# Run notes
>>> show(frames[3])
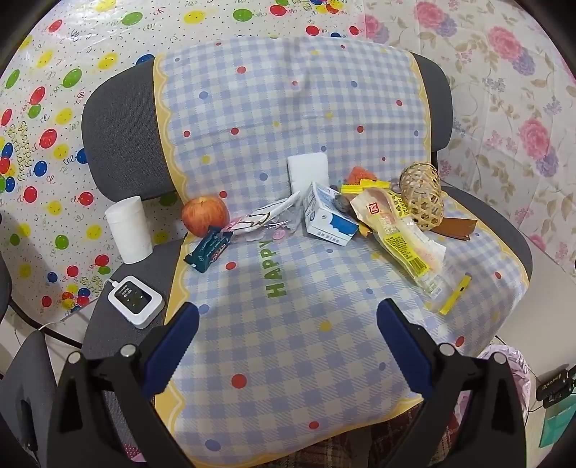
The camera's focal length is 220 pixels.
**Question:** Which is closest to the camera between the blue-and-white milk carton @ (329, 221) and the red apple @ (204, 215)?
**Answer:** blue-and-white milk carton

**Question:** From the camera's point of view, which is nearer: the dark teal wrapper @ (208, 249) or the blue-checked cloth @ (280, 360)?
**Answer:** blue-checked cloth

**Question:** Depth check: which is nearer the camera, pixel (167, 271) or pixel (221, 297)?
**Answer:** pixel (221, 297)

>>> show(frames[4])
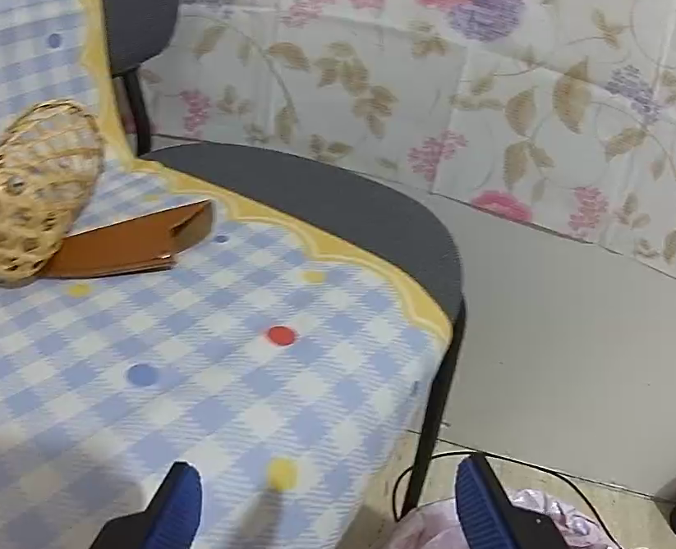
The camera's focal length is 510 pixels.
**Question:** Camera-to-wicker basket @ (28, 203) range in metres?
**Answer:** 0.229

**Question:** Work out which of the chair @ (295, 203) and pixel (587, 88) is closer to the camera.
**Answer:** chair @ (295, 203)

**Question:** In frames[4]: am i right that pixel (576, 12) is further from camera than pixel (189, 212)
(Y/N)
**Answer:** Y

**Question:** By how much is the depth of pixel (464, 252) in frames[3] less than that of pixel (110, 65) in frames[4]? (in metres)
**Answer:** 0.152

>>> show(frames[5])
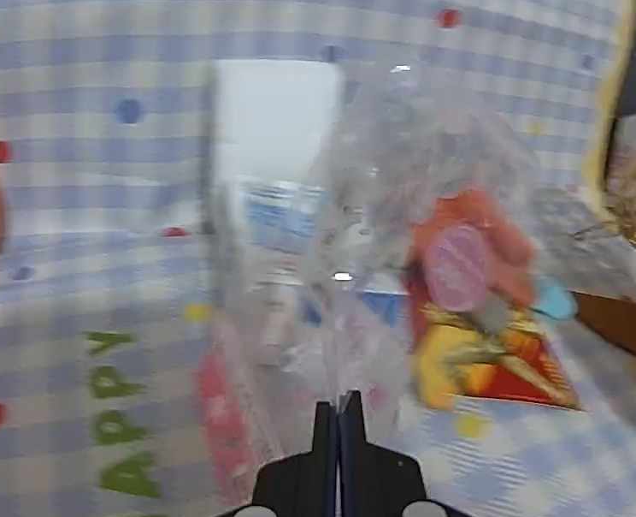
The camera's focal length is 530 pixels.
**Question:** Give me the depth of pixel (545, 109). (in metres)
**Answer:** 0.405

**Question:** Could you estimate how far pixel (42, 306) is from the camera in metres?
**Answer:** 0.231

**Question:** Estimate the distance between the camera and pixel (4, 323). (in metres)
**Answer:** 0.218

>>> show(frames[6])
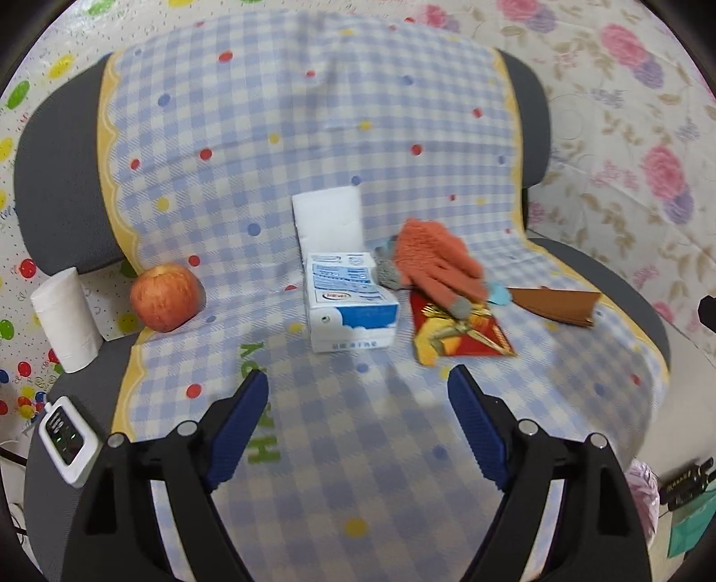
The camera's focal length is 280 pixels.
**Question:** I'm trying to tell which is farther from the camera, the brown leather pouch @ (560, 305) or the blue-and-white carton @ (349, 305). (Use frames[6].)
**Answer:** brown leather pouch

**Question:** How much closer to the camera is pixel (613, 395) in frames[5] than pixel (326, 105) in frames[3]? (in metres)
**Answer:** 0.103

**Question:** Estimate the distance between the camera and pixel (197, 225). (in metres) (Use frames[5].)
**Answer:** 0.317

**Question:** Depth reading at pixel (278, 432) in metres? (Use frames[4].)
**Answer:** 0.207

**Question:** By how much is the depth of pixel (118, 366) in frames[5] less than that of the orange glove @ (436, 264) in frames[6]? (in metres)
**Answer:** 0.063

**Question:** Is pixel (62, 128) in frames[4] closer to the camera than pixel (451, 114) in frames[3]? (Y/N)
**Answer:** Y

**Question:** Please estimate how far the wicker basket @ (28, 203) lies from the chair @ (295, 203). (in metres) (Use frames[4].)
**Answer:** 0.196

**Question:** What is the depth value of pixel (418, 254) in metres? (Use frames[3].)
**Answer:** 0.265

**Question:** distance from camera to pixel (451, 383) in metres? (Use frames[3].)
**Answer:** 0.044

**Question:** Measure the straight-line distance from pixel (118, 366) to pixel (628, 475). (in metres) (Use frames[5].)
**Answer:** 0.238

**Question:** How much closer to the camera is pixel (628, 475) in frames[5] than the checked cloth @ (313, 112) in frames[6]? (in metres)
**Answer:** 0.039

